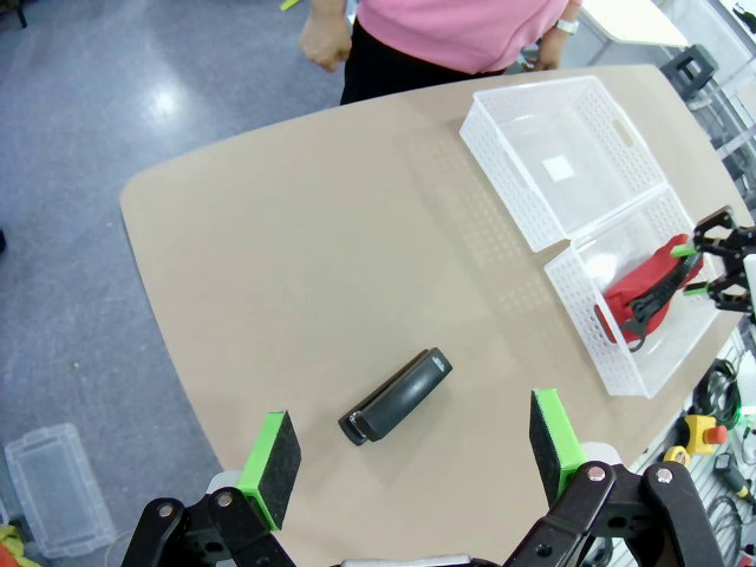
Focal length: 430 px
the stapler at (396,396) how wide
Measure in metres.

0.036 m.

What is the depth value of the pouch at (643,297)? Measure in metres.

0.450 m.

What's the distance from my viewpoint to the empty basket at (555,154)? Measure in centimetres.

59.5 cm.

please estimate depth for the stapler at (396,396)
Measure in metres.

0.378 m.

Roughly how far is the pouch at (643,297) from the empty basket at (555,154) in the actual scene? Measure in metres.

0.265 m.

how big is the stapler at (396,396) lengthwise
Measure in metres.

0.122 m.

